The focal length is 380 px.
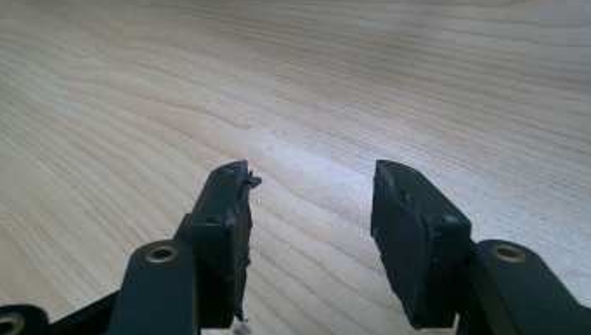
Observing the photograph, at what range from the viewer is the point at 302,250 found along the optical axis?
0.15 m

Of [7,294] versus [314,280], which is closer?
[314,280]

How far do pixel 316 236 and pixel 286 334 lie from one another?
0.122 feet

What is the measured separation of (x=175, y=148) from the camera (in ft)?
0.63

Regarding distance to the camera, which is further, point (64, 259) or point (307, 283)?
point (64, 259)

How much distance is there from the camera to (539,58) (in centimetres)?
14.2

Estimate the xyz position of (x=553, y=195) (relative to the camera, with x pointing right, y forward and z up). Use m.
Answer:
(0.083, 0.123, -0.009)

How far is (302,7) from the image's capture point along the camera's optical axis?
0.650 ft

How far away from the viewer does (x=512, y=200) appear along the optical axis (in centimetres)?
12.7

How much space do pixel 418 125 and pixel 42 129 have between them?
239mm

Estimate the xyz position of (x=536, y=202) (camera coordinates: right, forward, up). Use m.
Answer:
(0.078, 0.124, -0.011)

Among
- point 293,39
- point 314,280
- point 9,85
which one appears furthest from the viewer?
point 9,85

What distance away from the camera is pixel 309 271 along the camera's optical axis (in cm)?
14.3

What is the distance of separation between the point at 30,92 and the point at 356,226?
10.37 inches

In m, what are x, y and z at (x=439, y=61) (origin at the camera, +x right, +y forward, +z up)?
(0.059, 0.157, 0.043)

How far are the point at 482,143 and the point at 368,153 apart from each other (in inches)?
1.62

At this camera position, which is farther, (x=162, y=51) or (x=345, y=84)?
(x=162, y=51)

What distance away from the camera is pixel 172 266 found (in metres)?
0.07

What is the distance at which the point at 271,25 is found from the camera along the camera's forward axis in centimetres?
20.1

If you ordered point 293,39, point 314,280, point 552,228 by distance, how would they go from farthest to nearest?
1. point 293,39
2. point 314,280
3. point 552,228

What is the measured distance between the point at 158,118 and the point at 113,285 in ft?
0.29

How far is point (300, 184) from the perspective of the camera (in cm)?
15.8

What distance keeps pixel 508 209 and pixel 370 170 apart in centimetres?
4.9
